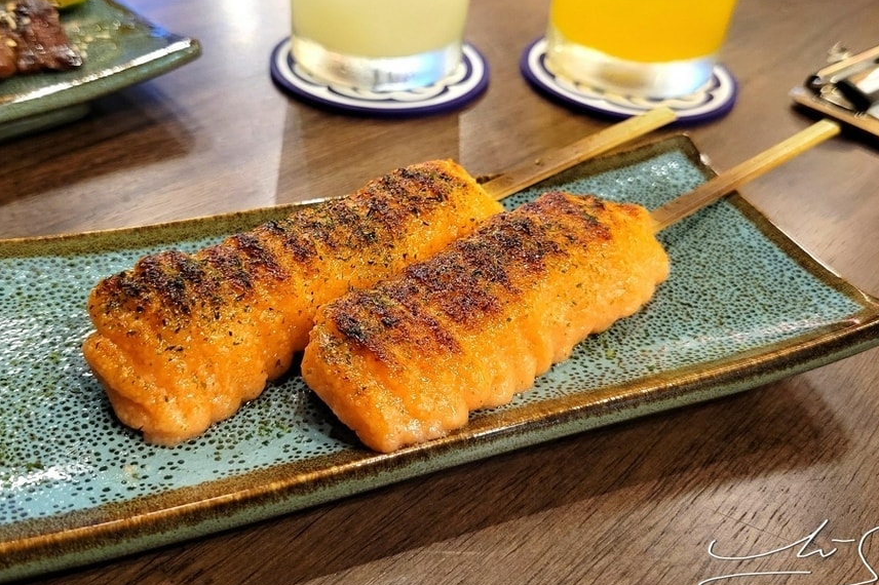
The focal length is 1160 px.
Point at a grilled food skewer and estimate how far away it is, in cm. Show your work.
Location: (272, 291)
Endpoints: (100, 380), (663, 119)
Size in the image = sqrt((663 - 100)^2 + (380 - 119)^2) = 621 px
Physical size ≈ 16.2 cm
Distance from the camera = focal length * physical size / size in the image = 1160 * 16.2 / 621 = 30.3 cm
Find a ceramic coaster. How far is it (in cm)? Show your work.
Location: (626, 104)
Endpoints: (524, 76), (733, 106)
Size in the image = sqrt((733 - 524)^2 + (106 - 76)^2) = 211 px
Physical size ≈ 8.4 cm
Distance from the camera = focal length * physical size / size in the image = 1160 * 8.4 / 211 = 46.2 cm
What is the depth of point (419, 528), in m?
0.29
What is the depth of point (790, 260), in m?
0.35
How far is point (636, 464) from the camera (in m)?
0.30
